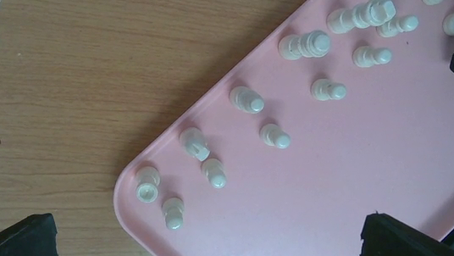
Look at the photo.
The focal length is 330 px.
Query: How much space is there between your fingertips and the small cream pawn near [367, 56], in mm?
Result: about 196 mm
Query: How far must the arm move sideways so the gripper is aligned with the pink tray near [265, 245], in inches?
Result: 1.7 in to the right
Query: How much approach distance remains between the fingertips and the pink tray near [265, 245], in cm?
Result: about 11.9 cm
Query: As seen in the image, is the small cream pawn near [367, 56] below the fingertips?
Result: no
